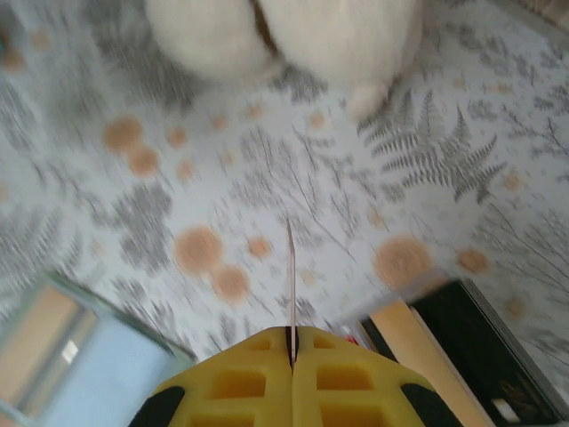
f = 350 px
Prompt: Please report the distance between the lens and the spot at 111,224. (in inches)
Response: 12.3 inches

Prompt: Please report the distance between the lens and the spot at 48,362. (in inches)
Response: 10.7 inches

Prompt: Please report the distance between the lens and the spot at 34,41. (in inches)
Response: 15.5 inches

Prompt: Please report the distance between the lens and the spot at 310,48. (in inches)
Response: 10.5 inches

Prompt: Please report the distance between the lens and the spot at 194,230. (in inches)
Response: 12.0 inches

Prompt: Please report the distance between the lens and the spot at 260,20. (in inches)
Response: 10.7 inches

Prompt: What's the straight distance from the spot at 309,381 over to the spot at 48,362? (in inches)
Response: 11.7 inches

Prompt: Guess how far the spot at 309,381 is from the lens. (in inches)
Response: 2.5 inches

